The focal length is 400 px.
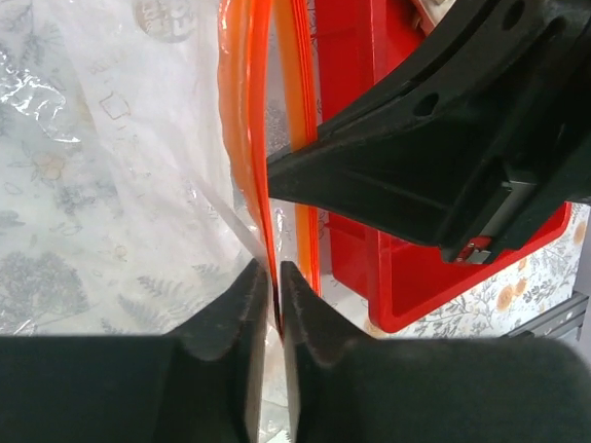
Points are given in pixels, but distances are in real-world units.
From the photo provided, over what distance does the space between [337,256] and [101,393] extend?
12.73 inches

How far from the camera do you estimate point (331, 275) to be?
36.8 centimetres

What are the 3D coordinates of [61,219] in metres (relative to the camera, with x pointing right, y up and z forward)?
(-0.138, 0.001, 0.230)

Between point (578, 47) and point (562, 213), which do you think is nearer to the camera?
point (578, 47)

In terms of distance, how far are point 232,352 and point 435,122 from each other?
105 mm

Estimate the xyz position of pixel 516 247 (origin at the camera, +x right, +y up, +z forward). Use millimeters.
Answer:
(83, -10, 154)

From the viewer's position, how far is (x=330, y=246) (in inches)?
13.96

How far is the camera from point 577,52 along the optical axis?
10.6cm

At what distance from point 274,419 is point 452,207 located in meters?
0.300

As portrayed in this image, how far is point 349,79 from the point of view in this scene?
0.884 ft

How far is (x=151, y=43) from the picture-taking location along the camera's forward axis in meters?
0.235

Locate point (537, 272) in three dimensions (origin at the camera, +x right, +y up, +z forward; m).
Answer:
(0.365, -0.078, 0.623)

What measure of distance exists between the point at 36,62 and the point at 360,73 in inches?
7.23

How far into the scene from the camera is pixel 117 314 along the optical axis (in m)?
0.263

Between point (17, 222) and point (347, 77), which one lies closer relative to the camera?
point (17, 222)

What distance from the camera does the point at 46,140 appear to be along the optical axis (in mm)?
216

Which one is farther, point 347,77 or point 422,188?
point 347,77

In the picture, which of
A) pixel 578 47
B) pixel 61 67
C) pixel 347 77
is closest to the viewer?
pixel 578 47

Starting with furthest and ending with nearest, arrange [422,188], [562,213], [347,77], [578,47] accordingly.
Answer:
[562,213]
[347,77]
[422,188]
[578,47]

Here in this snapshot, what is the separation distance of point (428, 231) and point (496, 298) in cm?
46.9

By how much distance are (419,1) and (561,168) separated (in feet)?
0.798

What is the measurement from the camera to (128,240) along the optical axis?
0.840ft

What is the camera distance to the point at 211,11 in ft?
0.824
